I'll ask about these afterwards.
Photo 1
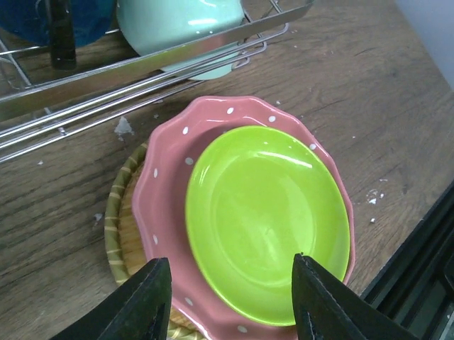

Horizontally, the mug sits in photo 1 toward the left.
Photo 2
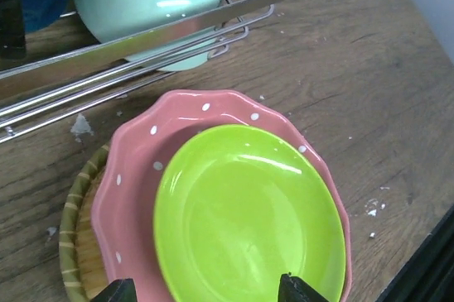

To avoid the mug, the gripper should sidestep right.
